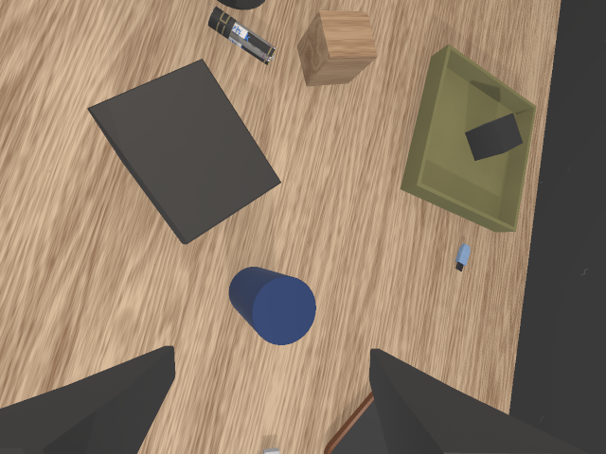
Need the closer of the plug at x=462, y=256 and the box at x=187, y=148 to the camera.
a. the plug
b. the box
b
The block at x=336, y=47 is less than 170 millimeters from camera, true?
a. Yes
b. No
b
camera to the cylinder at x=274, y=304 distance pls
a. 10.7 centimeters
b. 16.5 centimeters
b
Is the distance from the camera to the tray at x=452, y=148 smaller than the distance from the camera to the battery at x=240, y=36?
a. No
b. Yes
a
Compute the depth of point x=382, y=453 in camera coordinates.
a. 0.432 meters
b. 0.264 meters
b
